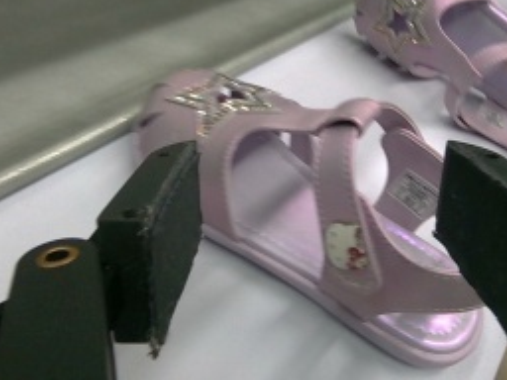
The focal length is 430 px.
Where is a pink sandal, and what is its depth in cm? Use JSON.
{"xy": [288, 214], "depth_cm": 19.5}
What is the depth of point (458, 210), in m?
0.094
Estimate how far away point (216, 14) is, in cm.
32.2
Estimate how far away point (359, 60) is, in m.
0.317
